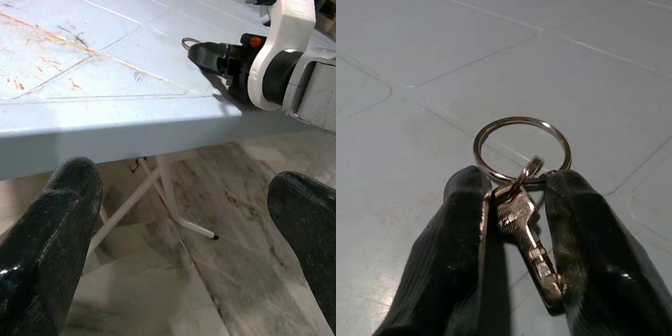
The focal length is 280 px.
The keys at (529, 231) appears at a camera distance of 4 inches.
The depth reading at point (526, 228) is 4 inches.
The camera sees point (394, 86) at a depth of 6 inches.
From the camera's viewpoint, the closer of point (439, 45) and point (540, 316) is point (540, 316).
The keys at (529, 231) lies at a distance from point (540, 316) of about 1 inch.
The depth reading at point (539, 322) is 3 inches.
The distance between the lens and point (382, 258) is 4 inches.
